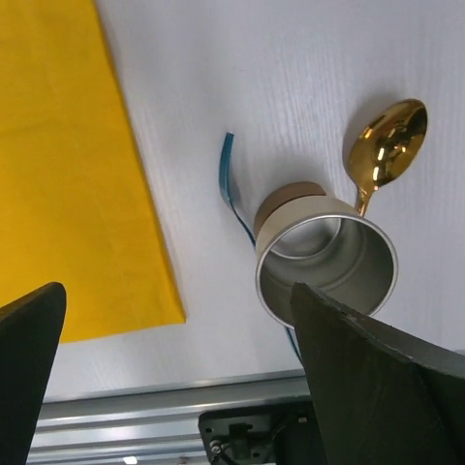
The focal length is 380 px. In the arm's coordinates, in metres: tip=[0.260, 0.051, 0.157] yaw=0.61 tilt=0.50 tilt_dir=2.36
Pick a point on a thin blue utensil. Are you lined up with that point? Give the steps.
Thin blue utensil: pixel (226, 154)
Where the gripper would land: (197, 191)
Error right in the picture: about 0.020 m
Error up in the picture: about 0.029 m
Picture right, in the arm's axes = (cos(yaw), sin(yaw)) = (cos(0.61), sin(0.61)) = (0.820, 0.573)
Picture up, in the arm's axes = (-sin(yaw), cos(yaw)) = (-0.573, 0.820)
Move = error right * picture right + error up * picture up = 0.020 * (0.820, 0.573) + 0.029 * (-0.573, 0.820) = (0.000, 0.035) m
Target = tip + move = (0.260, 0.051) + (0.000, 0.035) = (0.260, 0.086) m
Distance to move = sqrt(0.000^2 + 0.035^2) = 0.035 m
Lined up (within 0.02 m)? 0.035 >= 0.02, so no
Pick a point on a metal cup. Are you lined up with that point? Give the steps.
Metal cup: pixel (314, 241)
Where the gripper would land: (197, 191)
Error right in the picture: about 0.091 m
Error up in the picture: about -0.036 m
Picture right, in the arm's axes = (cos(yaw), sin(yaw)) = (cos(0.61), sin(0.61)) = (0.820, 0.573)
Picture up, in the arm's axes = (-sin(yaw), cos(yaw)) = (-0.573, 0.820)
Move = error right * picture right + error up * picture up = 0.091 * (0.820, 0.573) + (-0.036) * (-0.573, 0.820) = (0.095, 0.023) m
Target = tip + move = (0.260, 0.051) + (0.095, 0.023) = (0.355, 0.074) m
Distance to move = sqrt(0.095^2 + 0.023^2) = 0.098 m
Lined up (within 0.02 m)? 0.098 >= 0.02, so no
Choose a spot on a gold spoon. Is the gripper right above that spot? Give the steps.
Gold spoon: pixel (383, 152)
Where the gripper would land: (197, 191)
Error right in the picture: about 0.121 m
Error up in the picture: about 0.036 m
Picture right, in the arm's axes = (cos(yaw), sin(yaw)) = (cos(0.61), sin(0.61)) = (0.820, 0.573)
Picture up, in the arm's axes = (-sin(yaw), cos(yaw)) = (-0.573, 0.820)
Move = error right * picture right + error up * picture up = 0.121 * (0.820, 0.573) + 0.036 * (-0.573, 0.820) = (0.079, 0.099) m
Target = tip + move = (0.260, 0.051) + (0.079, 0.099) = (0.339, 0.150) m
Distance to move = sqrt(0.079^2 + 0.099^2) = 0.127 m
Lined up (within 0.02 m)? 0.127 >= 0.02, so no
